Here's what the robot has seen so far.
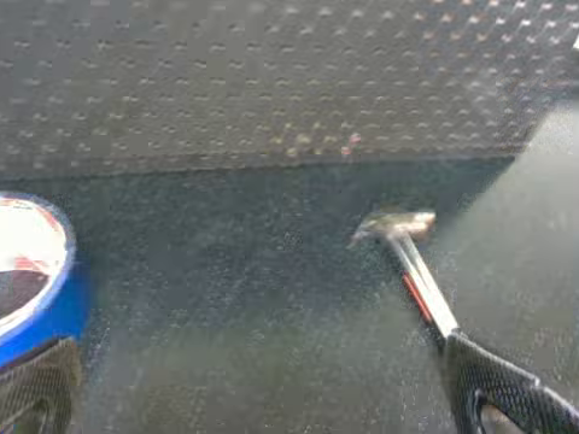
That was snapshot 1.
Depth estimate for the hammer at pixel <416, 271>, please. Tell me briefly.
I'd say 30.7 cm.
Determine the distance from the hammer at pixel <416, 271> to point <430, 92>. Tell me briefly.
I'd say 16.2 cm.
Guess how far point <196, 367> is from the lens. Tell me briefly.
Around 22.4 cm.
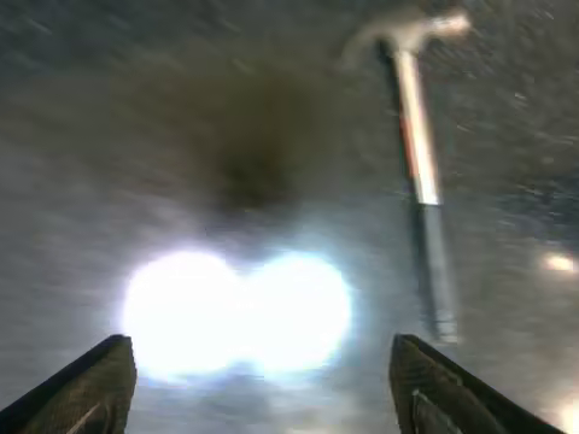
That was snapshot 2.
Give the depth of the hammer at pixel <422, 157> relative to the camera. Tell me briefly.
The depth is 22.4 cm.
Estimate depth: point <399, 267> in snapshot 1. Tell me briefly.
Approximately 31.3 cm.
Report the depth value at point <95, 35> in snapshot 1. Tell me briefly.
It's roughly 25.3 cm from the lens.
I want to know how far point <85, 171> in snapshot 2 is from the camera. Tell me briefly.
I'd say 21.5 cm.
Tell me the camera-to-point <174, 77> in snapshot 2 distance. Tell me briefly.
21.5 cm or so.
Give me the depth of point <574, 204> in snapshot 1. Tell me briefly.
Close to 42.0 cm.
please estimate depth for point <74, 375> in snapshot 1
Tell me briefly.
The depth is 9.1 cm.
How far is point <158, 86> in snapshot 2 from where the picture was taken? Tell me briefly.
It's about 21.4 cm away.
